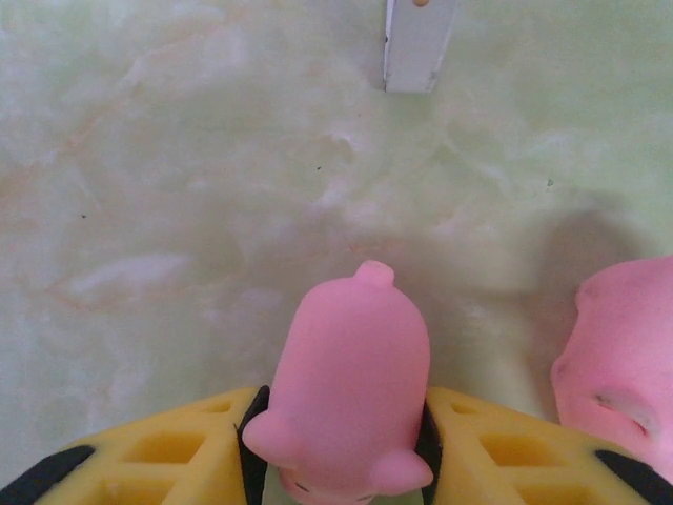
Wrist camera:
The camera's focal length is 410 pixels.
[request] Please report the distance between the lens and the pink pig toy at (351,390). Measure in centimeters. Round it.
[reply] The depth is 7 centimeters.
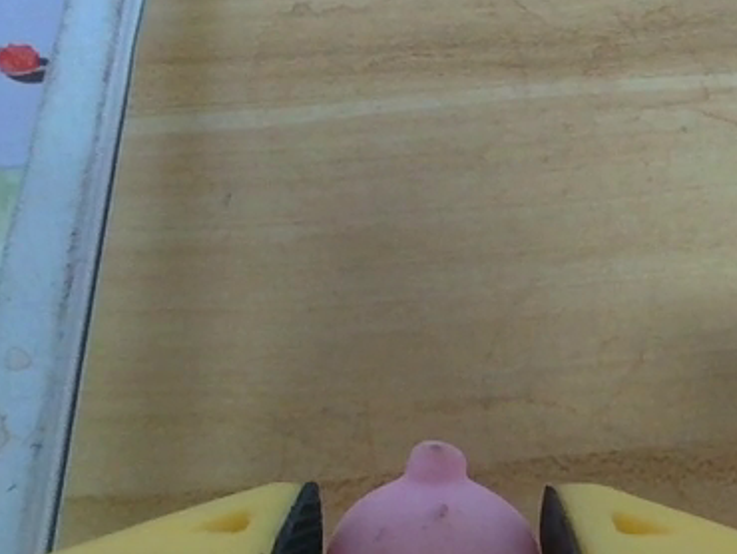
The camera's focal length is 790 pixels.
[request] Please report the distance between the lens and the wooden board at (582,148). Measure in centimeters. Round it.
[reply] The depth is 14 centimeters.
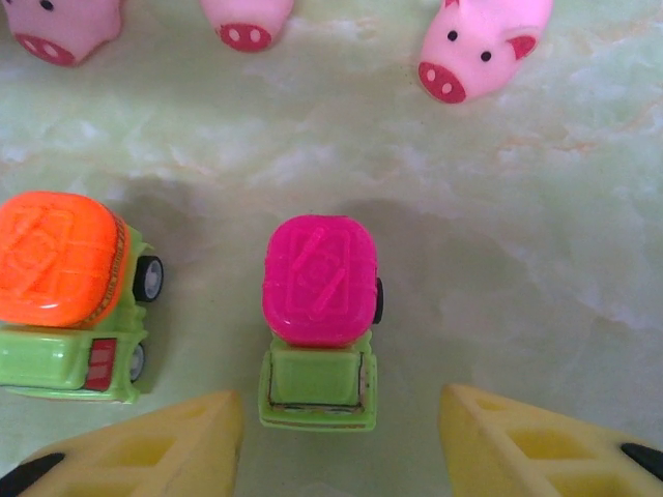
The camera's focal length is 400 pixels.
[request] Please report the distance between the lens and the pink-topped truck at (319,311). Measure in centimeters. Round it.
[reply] The depth is 8 centimeters.
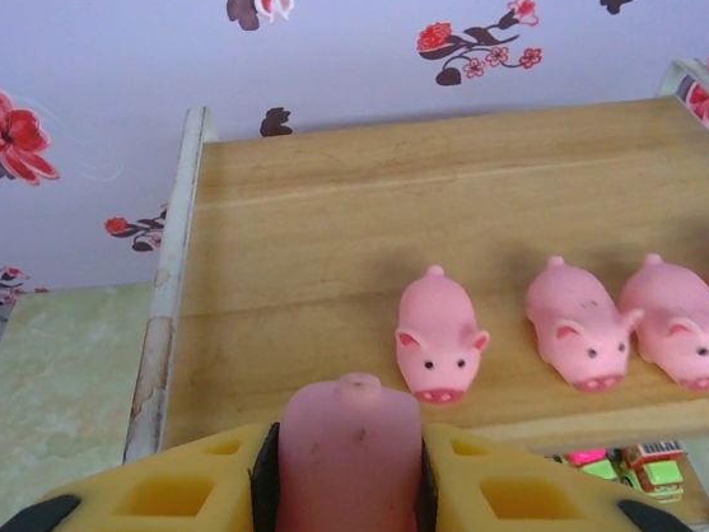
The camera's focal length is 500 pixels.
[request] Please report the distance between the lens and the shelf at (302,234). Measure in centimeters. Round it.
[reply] The depth is 25 centimeters.
